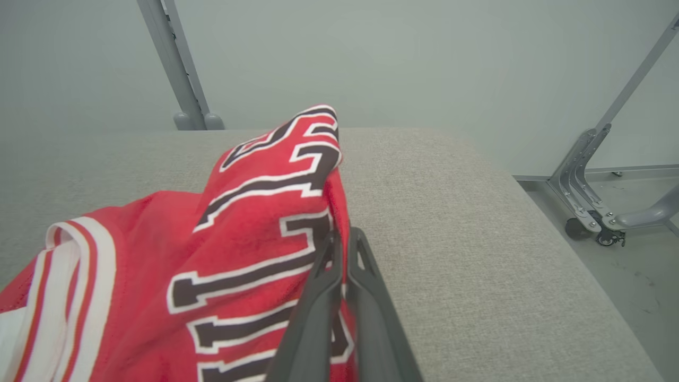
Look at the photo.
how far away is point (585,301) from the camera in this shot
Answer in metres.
0.181 m.

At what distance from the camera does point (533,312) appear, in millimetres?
172 mm.

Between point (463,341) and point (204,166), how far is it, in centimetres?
26.7 cm.

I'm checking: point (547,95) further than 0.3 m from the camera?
Yep.

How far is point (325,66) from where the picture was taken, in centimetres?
54.7 cm.

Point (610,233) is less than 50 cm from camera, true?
Nope.

